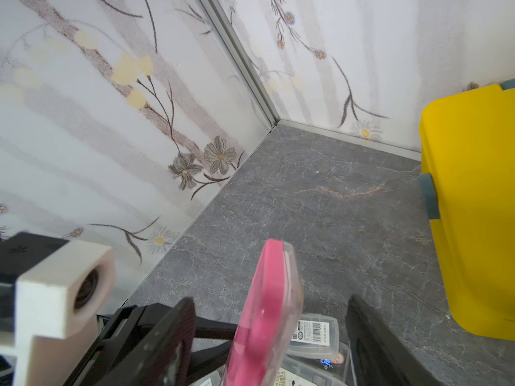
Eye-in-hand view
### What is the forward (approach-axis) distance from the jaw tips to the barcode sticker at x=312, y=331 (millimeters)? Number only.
117

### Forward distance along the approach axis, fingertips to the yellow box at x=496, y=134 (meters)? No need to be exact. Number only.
0.14

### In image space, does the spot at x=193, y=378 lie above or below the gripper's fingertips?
below

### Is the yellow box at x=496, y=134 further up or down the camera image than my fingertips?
up

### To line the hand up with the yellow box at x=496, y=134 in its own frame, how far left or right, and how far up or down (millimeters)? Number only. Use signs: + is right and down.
216, -38

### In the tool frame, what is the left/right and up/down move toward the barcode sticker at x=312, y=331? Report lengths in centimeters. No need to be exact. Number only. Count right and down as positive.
6, 20

